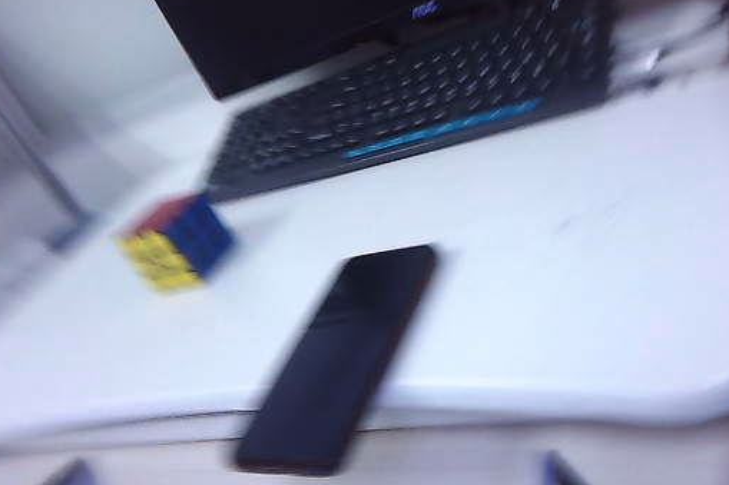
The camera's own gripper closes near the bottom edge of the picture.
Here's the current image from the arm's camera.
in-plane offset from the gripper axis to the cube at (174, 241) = Left: 160 millimetres and down: 203 millimetres
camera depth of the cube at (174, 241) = 504 millimetres
